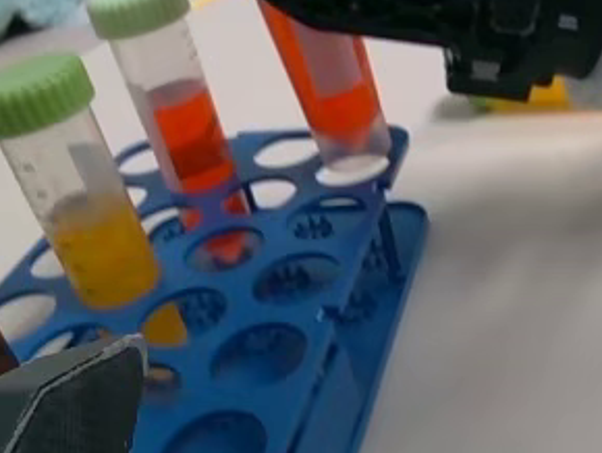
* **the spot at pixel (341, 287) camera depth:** 23.7 centimetres
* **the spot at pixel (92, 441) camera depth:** 8.4 centimetres
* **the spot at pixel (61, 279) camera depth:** 28.0 centimetres
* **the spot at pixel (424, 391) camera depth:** 25.5 centimetres
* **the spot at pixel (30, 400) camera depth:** 7.4 centimetres
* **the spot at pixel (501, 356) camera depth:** 25.9 centimetres
